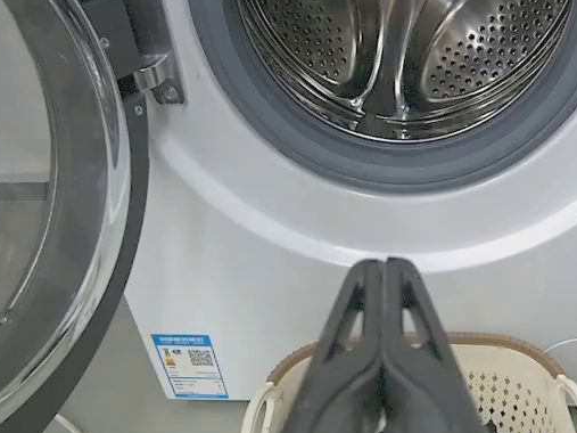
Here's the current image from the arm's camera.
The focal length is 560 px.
(1) How far is it from pixel (123, 385) over to pixel (555, 29)? Give it in millimetres.
Solution: 692
(2) For pixel (191, 268) and pixel (555, 29), whose distance to the camera is larger?
Solution: pixel (191, 268)
(3) What is the distance between the camera and pixel (452, 217)? Give it in millimetres.
Solution: 513
(4) please estimate depth for pixel (466, 331)
Give it in millimetres.
Solution: 563
